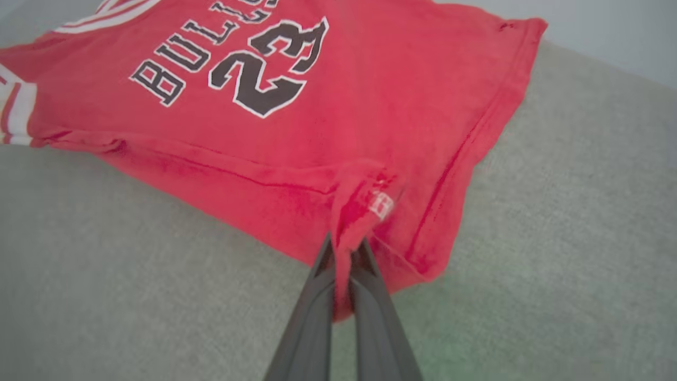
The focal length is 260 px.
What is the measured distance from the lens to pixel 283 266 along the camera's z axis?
0.497 ft

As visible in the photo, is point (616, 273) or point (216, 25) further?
point (216, 25)

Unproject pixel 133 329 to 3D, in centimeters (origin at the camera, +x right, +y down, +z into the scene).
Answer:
(-12.3, 8.4, 15.2)

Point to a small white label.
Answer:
(381,203)

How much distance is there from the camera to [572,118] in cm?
18.2

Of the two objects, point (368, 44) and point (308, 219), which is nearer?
point (308, 219)

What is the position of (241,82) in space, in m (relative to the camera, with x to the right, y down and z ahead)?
(-0.072, -0.079, 0.194)

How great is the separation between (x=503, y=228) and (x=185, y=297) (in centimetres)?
19.1

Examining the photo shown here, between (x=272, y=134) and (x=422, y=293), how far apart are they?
133 mm

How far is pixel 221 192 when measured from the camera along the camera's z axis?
6.31 inches

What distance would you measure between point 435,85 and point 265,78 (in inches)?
4.84

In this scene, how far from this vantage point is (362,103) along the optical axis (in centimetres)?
17.1

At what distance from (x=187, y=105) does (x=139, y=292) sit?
131mm

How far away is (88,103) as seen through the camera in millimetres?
199

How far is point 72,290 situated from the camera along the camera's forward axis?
0.543 feet

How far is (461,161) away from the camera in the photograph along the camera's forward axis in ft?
0.512

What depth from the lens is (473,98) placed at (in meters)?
0.175
